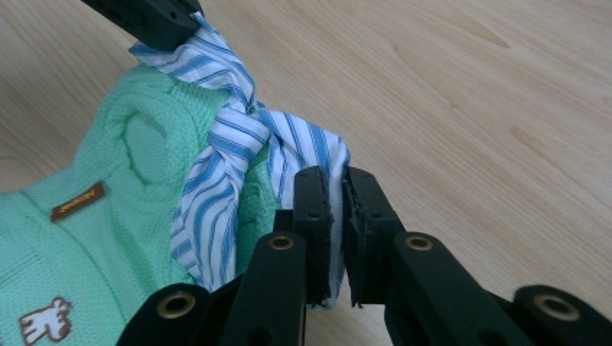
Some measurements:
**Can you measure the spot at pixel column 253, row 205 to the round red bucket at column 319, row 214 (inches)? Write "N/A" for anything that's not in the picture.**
N/A

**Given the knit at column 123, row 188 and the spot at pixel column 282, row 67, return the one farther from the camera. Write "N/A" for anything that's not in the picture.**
The spot at pixel column 282, row 67

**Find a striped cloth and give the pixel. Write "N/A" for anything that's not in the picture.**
column 231, row 157

